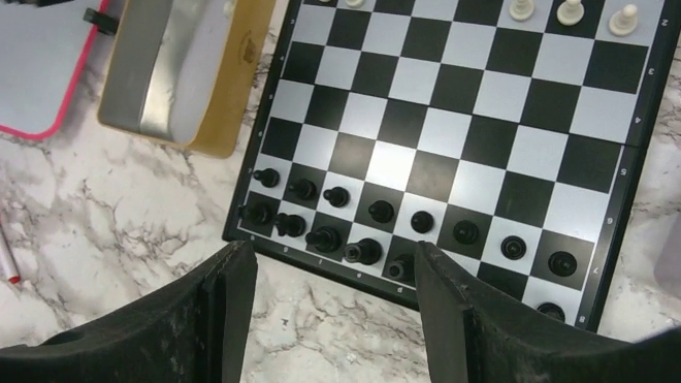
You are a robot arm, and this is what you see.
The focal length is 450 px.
<question>lateral offset of the board at column 463, row 113 from the end effector's fingertips. Report lengths in millimeters.</question>
<answer>86 millimeters right</answer>
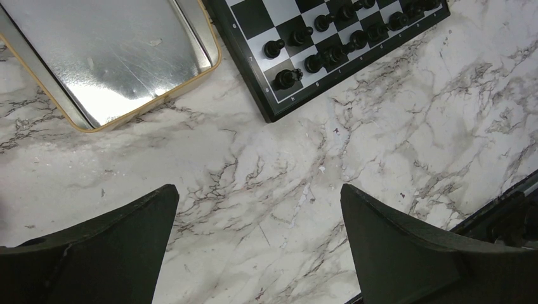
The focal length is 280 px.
<question>lateral offset of the board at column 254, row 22 from the end effector's fingertips. Report lengths in millimeters.</question>
<answer>7 millimeters left</answer>
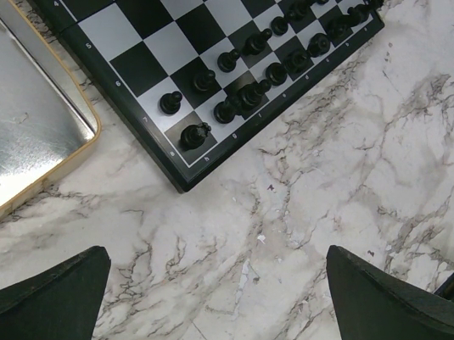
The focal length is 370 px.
<question>lateral offset of the board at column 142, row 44 from the end effector's fingertips. Report lengths in millimeters.</question>
<answer>60 millimeters left</answer>
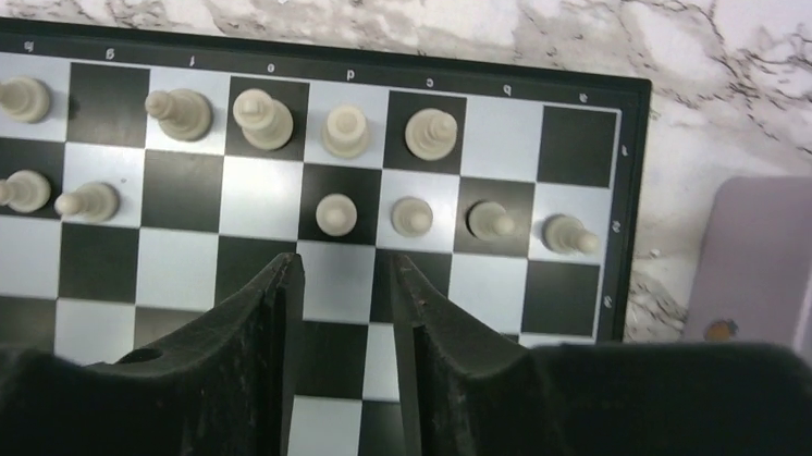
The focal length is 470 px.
<question>lateral offset of the chessboard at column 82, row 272 from the end effector's fingertips. Report lengths in millimeters.</question>
<answer>107 millimeters left</answer>
